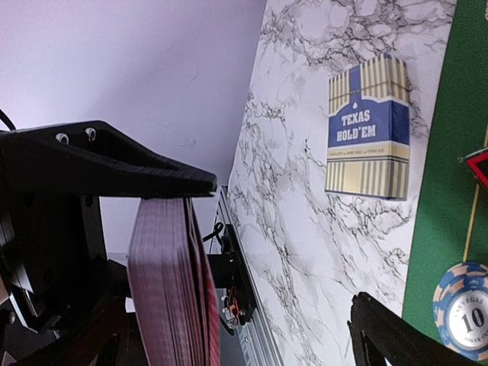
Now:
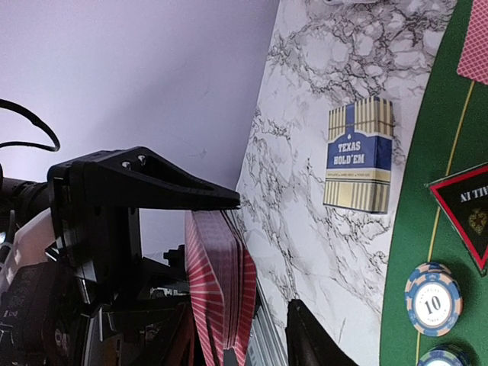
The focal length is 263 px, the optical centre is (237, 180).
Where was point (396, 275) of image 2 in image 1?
[419, 279]
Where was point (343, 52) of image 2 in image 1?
[342, 16]
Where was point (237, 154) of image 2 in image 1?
[230, 143]
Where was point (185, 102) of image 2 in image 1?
[172, 88]
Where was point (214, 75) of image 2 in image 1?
[203, 57]
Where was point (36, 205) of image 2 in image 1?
out of view
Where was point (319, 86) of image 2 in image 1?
[316, 57]
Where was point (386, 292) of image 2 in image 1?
[407, 300]
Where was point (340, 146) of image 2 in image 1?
[344, 118]
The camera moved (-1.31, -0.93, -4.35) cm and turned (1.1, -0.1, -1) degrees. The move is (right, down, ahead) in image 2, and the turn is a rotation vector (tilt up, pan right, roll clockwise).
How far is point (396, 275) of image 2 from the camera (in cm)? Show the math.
In image 1: (419, 279)
Lens distortion: too large to triangulate
Depth by eye: about 15.8 cm
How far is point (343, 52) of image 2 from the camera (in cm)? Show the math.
In image 1: (342, 16)
Lens distortion: too large to triangulate
Depth by eye: about 24.3 cm
